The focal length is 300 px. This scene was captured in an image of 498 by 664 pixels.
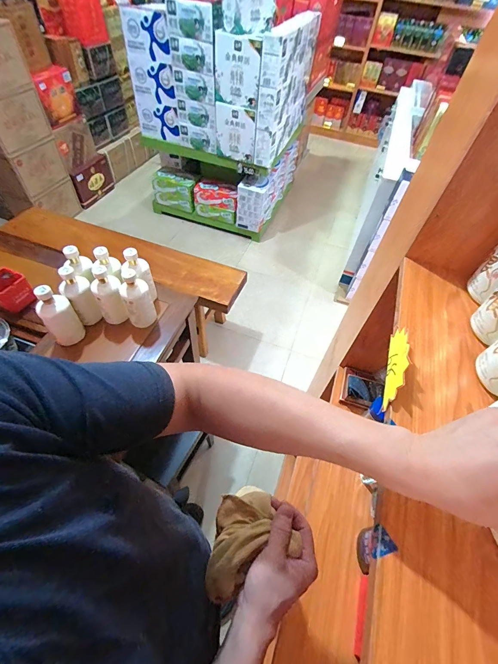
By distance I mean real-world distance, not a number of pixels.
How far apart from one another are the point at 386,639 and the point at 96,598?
0.223m

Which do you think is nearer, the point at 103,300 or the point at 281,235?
the point at 103,300

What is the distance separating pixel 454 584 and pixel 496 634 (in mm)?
38

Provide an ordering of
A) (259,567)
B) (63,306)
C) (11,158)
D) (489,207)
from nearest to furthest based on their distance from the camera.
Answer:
(259,567) → (489,207) → (63,306) → (11,158)

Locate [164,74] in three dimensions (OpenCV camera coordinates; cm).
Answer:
(-56.7, -172.1, 202.9)

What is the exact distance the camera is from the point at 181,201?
8.642 feet

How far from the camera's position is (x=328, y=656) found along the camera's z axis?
1.568ft

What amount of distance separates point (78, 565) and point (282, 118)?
8.184 ft

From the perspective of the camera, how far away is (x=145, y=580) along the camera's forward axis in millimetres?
269

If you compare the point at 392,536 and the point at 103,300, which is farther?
the point at 103,300

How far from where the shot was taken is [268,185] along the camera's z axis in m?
2.331

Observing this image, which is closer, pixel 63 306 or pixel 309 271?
pixel 63 306

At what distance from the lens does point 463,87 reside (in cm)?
58.4

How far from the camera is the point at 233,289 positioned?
154.2 centimetres

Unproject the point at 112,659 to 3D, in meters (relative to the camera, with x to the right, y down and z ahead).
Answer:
(-0.094, 0.227, 0.210)

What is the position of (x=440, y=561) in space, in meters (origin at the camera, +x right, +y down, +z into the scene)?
(0.170, 0.203, 0.269)

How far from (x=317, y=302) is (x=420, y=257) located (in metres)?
1.678

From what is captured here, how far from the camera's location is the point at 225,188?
2.445 metres

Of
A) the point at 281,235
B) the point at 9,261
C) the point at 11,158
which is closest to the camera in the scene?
the point at 9,261

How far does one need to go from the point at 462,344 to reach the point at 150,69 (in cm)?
256.8

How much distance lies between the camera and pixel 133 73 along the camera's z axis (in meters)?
2.174

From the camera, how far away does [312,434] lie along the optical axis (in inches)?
10.99

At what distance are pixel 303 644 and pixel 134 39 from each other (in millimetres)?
2920
